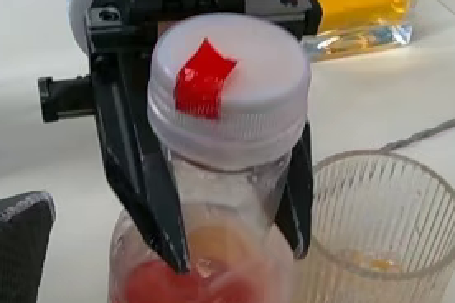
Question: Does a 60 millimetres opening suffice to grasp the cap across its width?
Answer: Yes

